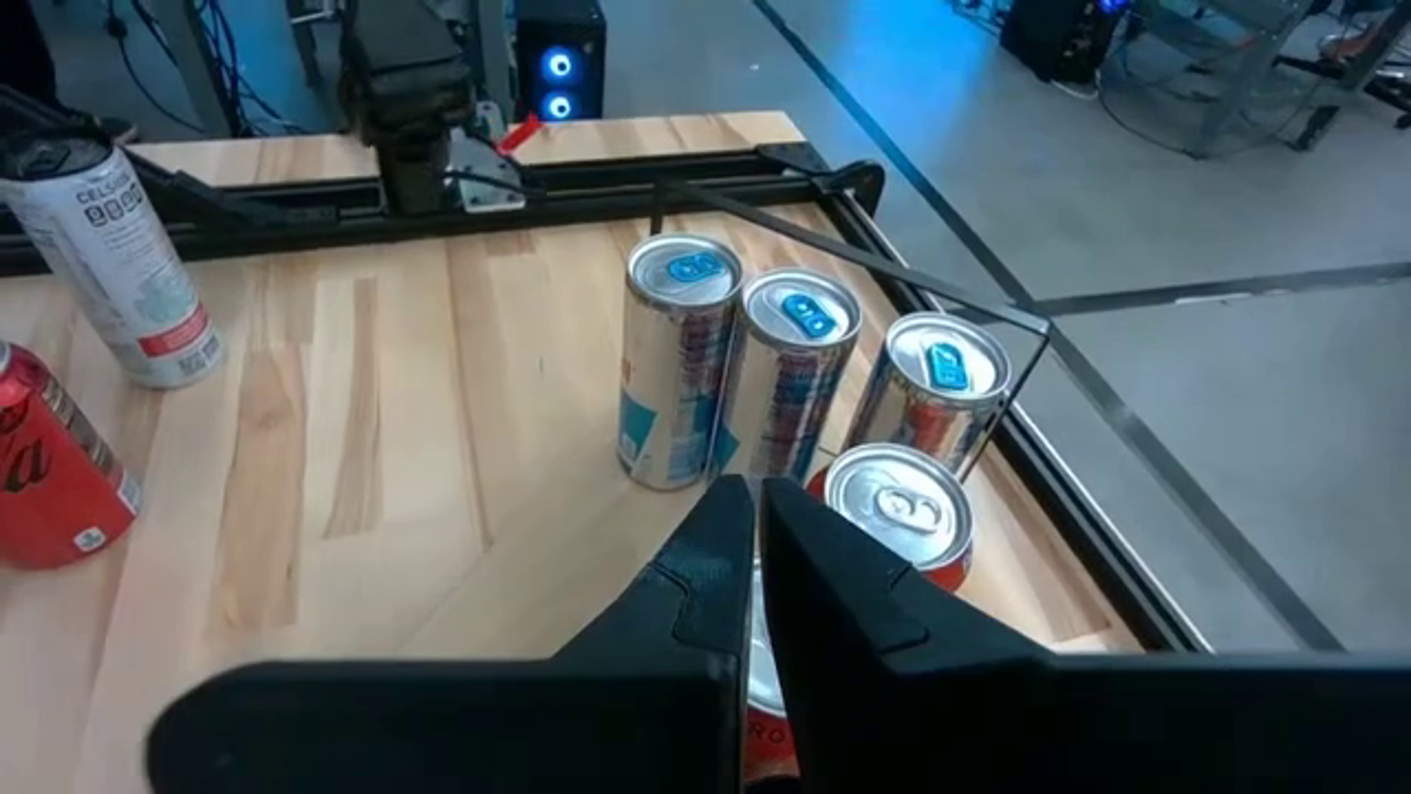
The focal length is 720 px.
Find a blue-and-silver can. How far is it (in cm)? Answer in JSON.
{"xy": [684, 267], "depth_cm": 31.9}
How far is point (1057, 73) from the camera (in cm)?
319.1
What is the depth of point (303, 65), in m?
2.201
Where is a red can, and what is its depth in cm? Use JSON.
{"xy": [889, 486], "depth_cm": 26.2}
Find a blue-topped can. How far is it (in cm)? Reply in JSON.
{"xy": [938, 384], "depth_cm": 28.6}
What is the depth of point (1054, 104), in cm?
308.5
